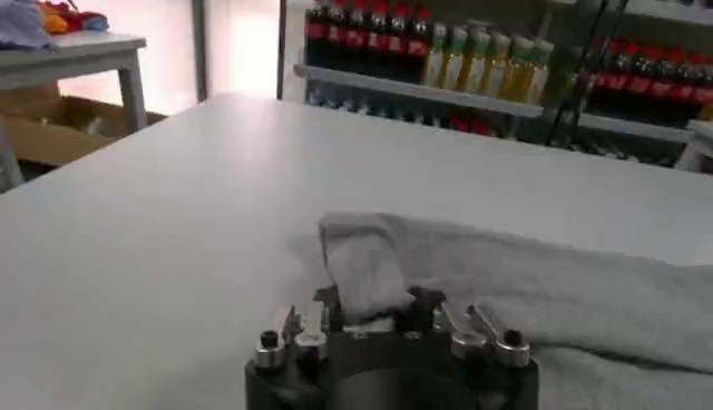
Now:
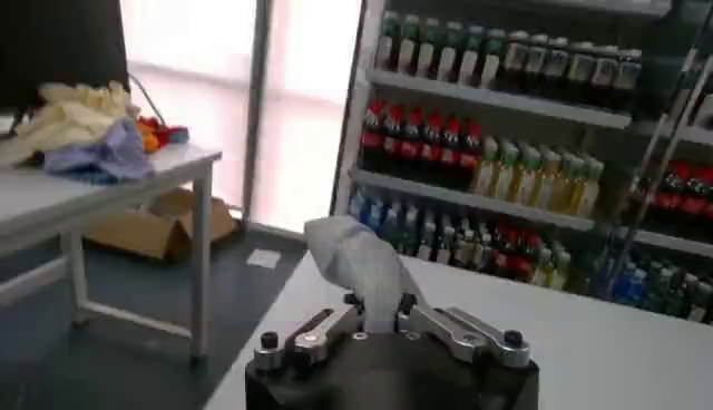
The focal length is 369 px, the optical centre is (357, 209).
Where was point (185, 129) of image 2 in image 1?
[101, 16]
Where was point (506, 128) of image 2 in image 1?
[461, 18]
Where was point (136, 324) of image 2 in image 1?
hidden
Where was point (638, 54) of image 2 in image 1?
out of view
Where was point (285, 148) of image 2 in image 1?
[236, 58]
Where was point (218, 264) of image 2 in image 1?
hidden
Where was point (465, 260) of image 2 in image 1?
hidden
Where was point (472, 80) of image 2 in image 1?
out of view
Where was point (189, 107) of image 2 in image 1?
[126, 15]
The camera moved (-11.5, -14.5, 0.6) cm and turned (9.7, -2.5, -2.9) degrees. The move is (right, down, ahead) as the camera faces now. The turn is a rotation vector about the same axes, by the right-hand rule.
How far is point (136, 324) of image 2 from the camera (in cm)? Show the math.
Match in image 1: hidden, so can't triangulate
Estimated depth: about 134.2 cm
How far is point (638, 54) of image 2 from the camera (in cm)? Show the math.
Match in image 1: out of view, so can't triangulate
Estimated depth: about 115.9 cm
